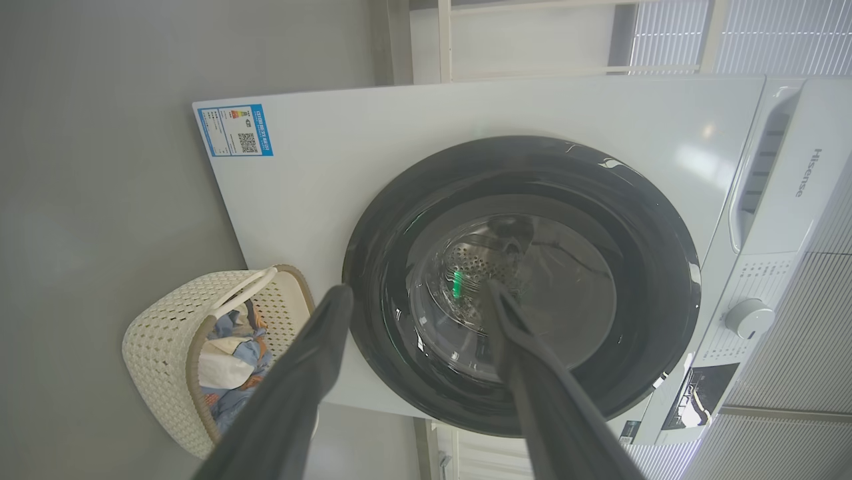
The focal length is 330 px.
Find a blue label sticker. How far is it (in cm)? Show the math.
Location: (235, 124)
Opposite edges: (232, 106), (237, 155)
Size in pixels = sqrt((237 - 232)^2 + (155 - 106)^2) = 49 px
Physical size ≈ 6.5 cm
Distance = focal length * physical size / size in pixels = 330 * 6.5 / 49 = 43.8 cm
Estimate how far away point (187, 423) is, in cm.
38.1
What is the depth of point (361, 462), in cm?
117.5
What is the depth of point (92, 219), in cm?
35.1
